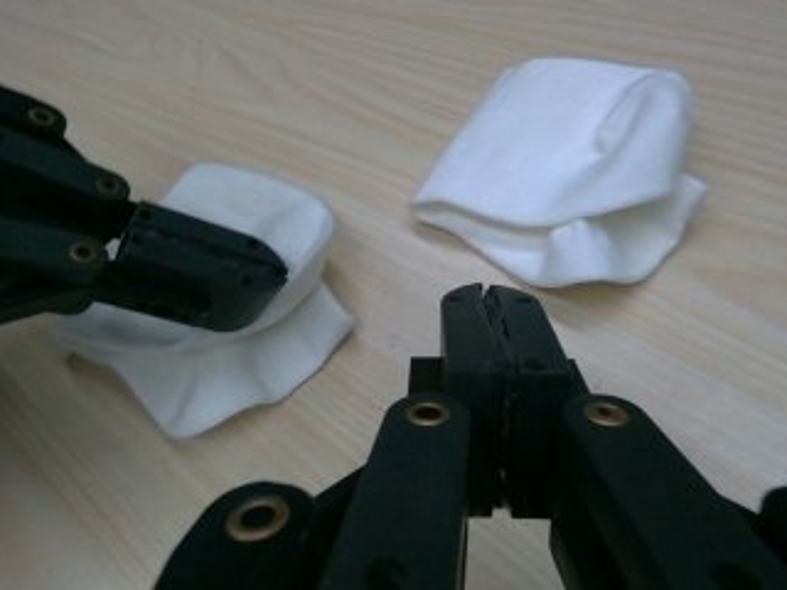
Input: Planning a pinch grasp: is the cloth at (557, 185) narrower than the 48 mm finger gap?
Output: no
